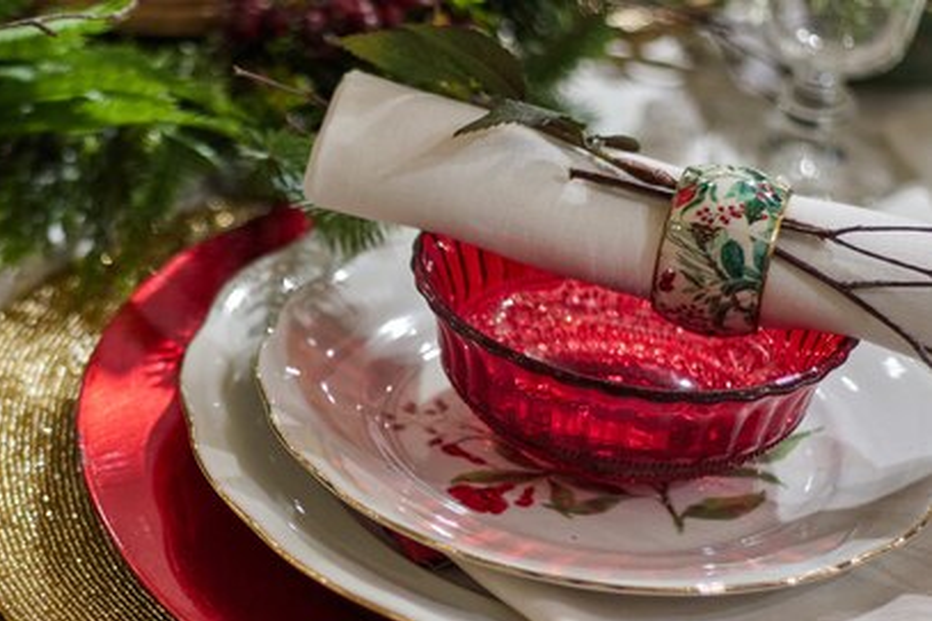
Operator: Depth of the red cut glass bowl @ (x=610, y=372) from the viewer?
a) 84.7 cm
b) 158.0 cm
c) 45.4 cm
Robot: a
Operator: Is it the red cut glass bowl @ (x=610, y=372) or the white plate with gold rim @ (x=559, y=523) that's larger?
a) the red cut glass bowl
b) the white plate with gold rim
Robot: b
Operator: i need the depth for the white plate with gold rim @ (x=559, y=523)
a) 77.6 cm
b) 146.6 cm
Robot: a
